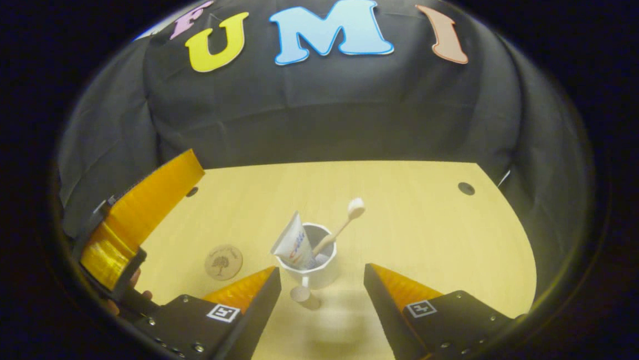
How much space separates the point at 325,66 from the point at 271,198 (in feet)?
1.532

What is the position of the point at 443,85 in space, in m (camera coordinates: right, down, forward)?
(0.380, -0.344, 0.371)

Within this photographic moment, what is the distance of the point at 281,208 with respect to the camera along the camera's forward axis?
0.399 m

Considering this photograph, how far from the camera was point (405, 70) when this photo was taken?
1.250ft

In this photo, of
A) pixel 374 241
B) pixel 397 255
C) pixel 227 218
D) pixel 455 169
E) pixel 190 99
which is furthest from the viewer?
pixel 190 99

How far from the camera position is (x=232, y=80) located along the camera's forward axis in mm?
502

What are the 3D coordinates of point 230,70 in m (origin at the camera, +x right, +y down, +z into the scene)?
(-0.331, -0.474, 0.476)

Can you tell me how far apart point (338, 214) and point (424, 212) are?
19.2 centimetres

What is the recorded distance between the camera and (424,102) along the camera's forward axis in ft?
1.416

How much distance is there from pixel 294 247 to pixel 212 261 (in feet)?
0.862

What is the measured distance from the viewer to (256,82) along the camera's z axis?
50.4 cm

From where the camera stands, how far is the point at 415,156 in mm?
556

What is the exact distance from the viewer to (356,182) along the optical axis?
0.446 meters

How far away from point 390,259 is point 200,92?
0.891m

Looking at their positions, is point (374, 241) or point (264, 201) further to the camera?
point (264, 201)

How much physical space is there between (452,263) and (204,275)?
475 mm

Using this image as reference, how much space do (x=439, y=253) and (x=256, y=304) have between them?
31.3 cm

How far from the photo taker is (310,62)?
0.435 meters

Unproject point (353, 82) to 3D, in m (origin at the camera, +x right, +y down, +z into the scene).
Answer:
(0.099, -0.333, 0.450)

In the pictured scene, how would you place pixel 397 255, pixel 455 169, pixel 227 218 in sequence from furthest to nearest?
pixel 455 169 → pixel 227 218 → pixel 397 255

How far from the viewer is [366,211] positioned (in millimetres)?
361

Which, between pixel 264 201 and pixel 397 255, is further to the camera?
pixel 264 201
